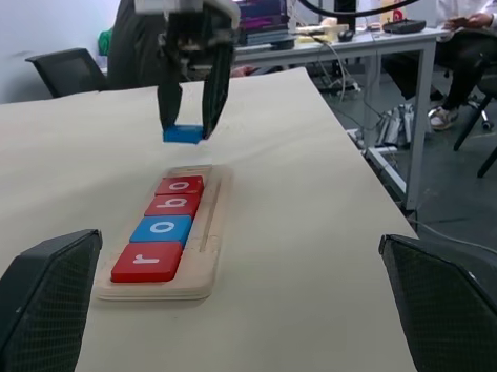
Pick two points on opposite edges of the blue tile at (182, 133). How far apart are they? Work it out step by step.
True span ~ 3.7 cm
Opposite edges: (163, 133), (202, 133)
Span in pixels = 202 - 163 = 39 px
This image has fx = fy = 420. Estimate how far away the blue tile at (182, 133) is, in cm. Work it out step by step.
Depth = focal length * true span / span in pixels = 420 * 3.7 / 39 = 39.8 cm
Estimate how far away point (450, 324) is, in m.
0.074
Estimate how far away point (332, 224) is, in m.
0.264
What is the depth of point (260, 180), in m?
0.344
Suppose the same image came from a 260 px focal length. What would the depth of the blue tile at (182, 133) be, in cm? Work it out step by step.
Depth = focal length * true span / span in pixels = 260 * 3.7 / 39 = 24.7 cm
